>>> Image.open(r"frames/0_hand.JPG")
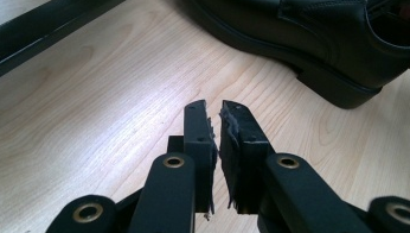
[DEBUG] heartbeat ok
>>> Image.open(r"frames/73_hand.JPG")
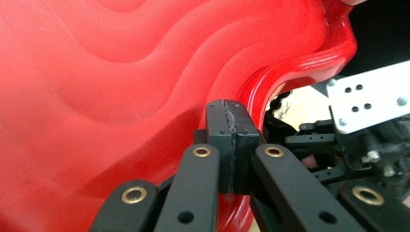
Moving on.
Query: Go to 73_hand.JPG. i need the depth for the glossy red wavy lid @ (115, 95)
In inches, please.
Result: 4.0 inches
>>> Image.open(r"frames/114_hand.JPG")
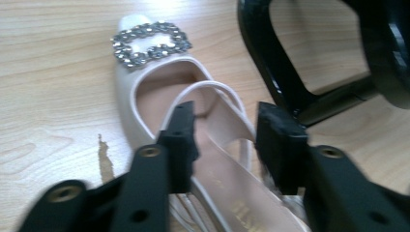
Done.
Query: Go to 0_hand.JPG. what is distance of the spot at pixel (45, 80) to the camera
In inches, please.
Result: 7.6 inches
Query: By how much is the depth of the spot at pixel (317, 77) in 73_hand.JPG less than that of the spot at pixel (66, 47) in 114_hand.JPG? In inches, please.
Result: 1.1 inches
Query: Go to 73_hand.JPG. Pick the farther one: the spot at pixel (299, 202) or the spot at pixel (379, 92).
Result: the spot at pixel (379, 92)
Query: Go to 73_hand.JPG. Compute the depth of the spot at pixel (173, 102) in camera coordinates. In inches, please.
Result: 4.5 inches
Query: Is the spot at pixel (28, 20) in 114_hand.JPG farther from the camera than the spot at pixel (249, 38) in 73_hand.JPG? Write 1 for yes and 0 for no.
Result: 1
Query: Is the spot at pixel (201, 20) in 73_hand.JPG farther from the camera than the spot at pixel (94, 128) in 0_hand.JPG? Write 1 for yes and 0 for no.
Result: 0
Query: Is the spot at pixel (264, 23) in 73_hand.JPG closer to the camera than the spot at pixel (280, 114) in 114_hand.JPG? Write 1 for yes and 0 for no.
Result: 0
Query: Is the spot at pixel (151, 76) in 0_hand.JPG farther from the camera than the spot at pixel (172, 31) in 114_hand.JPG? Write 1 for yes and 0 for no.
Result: 1
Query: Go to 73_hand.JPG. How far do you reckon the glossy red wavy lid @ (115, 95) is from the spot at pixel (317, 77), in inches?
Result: 5.5 inches
